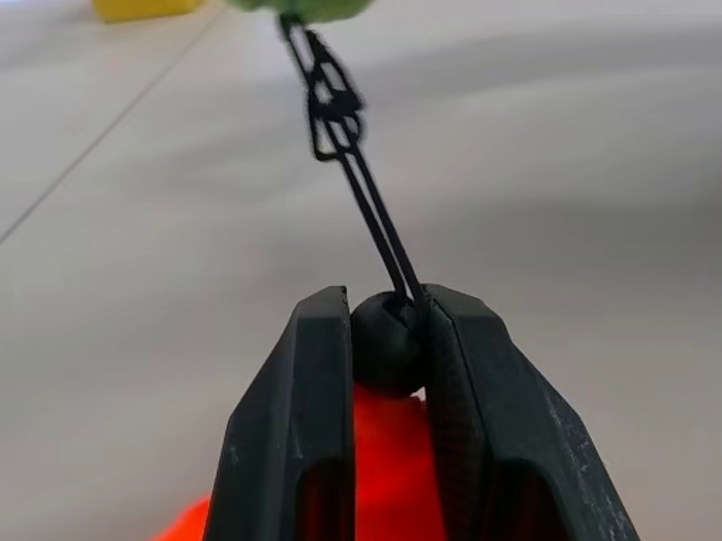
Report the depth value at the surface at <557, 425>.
Roughly 0.066 m from the viewpoint.
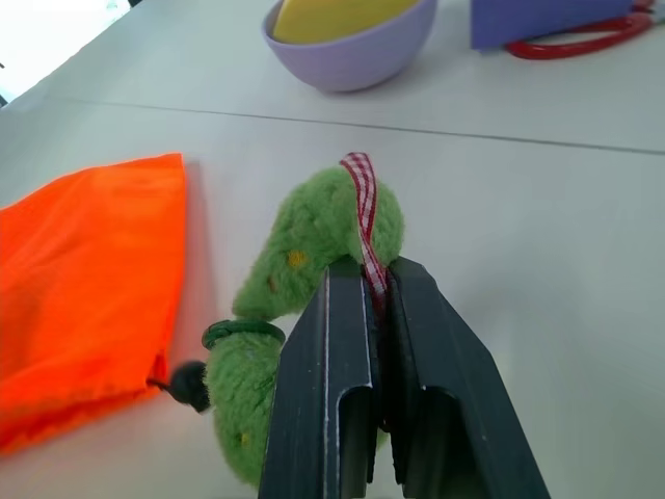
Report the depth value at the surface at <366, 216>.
Roughly 0.089 m from the viewpoint.
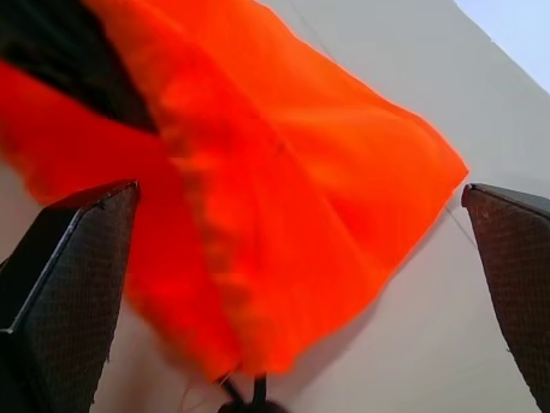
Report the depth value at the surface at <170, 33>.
Roughly 0.094 m from the viewpoint.
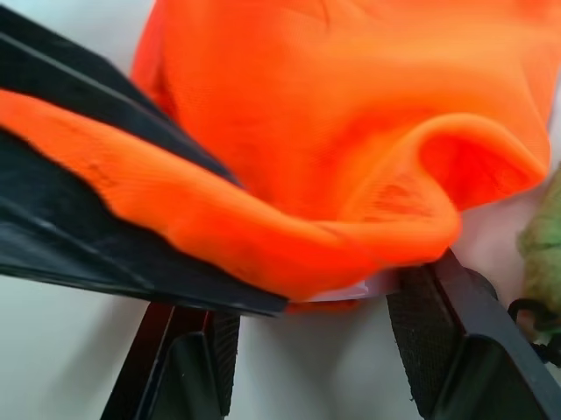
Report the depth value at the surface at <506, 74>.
Roughly 0.087 m from the viewpoint.
